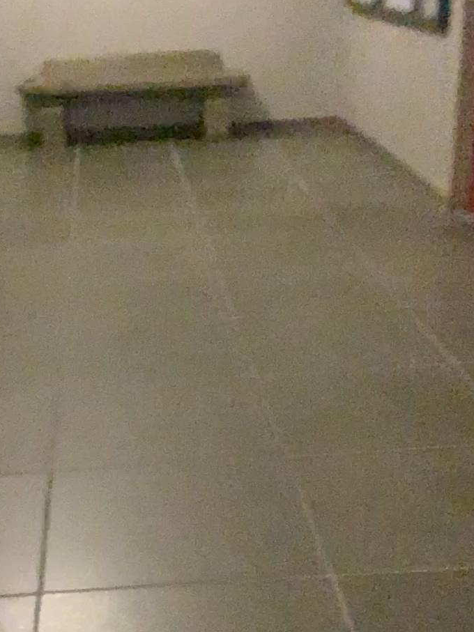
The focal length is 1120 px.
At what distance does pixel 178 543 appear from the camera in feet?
8.93

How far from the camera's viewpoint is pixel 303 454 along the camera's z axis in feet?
10.6

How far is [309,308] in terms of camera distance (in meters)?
4.55

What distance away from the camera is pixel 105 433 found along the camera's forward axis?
133 inches

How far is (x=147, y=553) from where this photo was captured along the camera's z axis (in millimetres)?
2673

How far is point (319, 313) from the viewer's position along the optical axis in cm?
448

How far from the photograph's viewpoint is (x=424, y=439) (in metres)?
3.31
